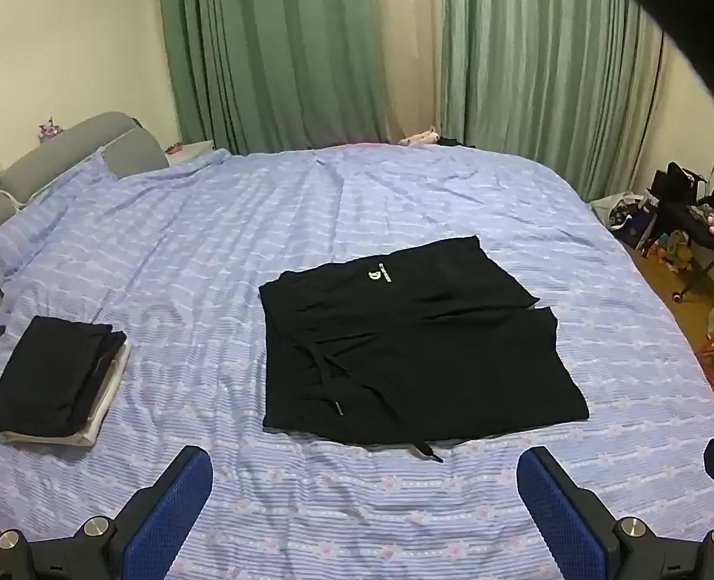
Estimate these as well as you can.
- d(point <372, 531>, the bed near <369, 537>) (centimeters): 1.0
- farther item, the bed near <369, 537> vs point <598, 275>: point <598, 275>
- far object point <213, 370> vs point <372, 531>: point <213, 370>
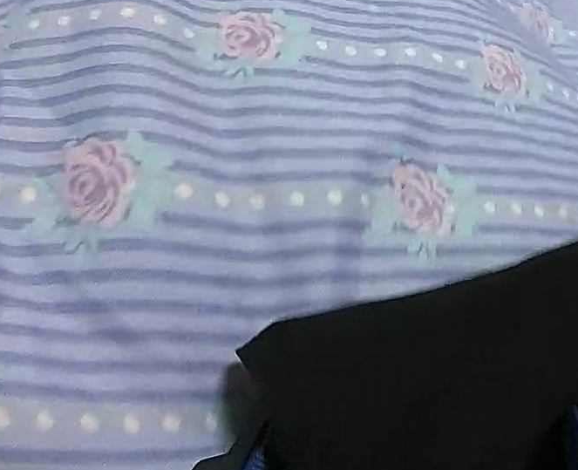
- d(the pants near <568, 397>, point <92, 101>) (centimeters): 13.5
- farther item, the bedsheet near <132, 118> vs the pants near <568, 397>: bedsheet
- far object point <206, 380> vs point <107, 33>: point <107, 33>
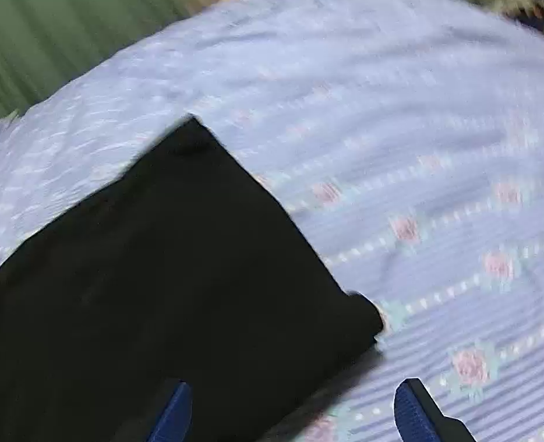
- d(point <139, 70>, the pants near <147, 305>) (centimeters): 59.9
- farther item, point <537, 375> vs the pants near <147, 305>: pants near <147, 305>
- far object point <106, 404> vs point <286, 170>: point <286, 170>
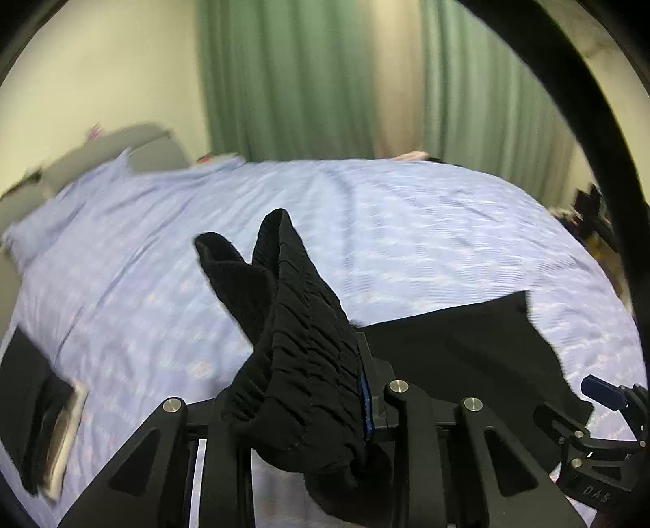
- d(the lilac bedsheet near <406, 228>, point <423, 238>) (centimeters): 5.2
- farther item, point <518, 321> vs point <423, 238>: point <423, 238>
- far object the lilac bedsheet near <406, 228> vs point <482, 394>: lilac bedsheet near <406, 228>
